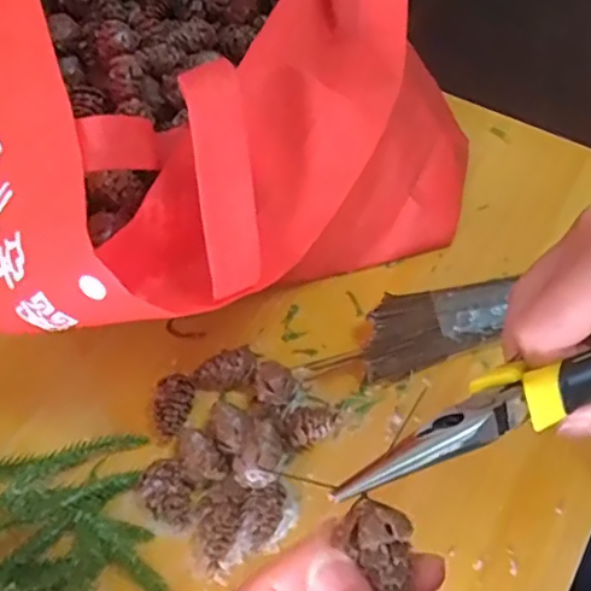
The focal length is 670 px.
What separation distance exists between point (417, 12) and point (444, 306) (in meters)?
0.568

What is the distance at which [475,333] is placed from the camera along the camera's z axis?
387 millimetres

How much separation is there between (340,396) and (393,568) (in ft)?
0.713

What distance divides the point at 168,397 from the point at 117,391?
52 mm

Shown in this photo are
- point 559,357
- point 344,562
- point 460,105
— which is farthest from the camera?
point 460,105

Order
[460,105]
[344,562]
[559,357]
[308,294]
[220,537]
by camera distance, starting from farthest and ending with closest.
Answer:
1. [460,105]
2. [308,294]
3. [220,537]
4. [559,357]
5. [344,562]

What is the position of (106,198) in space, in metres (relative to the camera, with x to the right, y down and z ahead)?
(-0.100, -0.053, 0.373)

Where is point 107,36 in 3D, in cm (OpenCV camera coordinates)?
(-11.5, -15.9, 41.7)

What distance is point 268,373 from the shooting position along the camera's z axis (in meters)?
0.392

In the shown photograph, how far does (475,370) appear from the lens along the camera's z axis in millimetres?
402

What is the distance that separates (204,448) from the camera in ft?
1.248

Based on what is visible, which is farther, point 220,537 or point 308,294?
point 308,294

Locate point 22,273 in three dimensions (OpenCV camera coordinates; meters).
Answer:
(-0.116, -0.011, 0.309)

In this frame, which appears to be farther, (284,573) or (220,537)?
(220,537)

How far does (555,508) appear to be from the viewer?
0.352 meters

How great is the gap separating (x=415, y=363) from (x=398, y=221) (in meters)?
0.090

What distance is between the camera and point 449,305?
1.295 ft

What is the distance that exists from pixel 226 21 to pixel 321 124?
185 millimetres

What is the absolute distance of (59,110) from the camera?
0.957ft

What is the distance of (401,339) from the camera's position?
1.287 ft

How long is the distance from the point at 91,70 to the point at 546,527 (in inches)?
15.15

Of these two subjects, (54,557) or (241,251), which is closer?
(241,251)

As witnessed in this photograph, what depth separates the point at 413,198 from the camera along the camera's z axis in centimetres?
41.4
